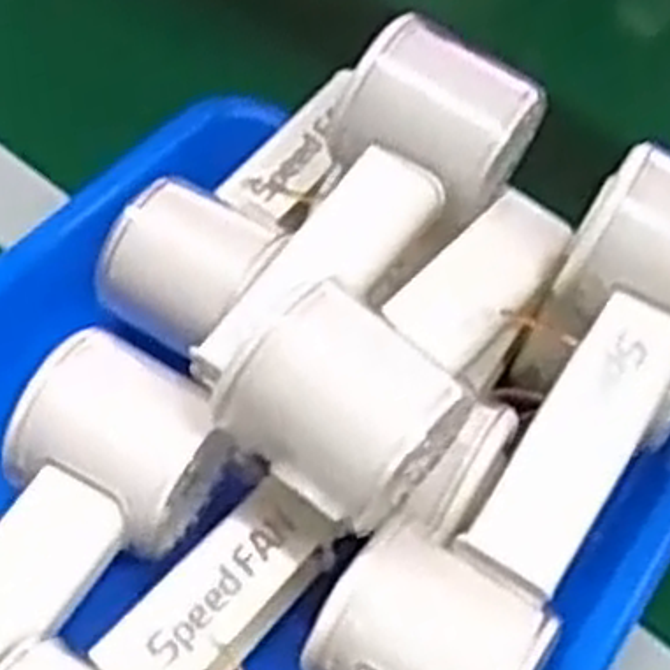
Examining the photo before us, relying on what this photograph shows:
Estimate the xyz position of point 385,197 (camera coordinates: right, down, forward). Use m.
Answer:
(0.017, -0.047, 0.471)

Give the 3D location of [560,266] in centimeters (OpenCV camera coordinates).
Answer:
(7.4, -2.3, 46.5)

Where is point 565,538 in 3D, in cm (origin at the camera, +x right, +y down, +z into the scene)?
(6.9, 6.2, 42.4)

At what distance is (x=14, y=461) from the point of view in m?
0.42

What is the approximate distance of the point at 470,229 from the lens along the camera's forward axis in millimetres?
466

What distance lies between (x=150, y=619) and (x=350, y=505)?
0.07 m

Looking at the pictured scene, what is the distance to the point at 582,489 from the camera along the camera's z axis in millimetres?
430

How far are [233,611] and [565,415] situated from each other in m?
0.12

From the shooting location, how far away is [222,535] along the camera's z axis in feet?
1.40

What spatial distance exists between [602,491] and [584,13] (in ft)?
1.94

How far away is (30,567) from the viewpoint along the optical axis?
1.307 ft

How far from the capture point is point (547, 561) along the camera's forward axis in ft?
1.38

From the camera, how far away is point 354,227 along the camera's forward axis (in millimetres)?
468

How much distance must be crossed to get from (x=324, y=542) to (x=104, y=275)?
0.13 meters

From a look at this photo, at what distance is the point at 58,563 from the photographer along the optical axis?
40.1 centimetres

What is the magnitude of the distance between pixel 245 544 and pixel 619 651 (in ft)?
0.40

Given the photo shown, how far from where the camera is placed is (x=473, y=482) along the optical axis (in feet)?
1.42
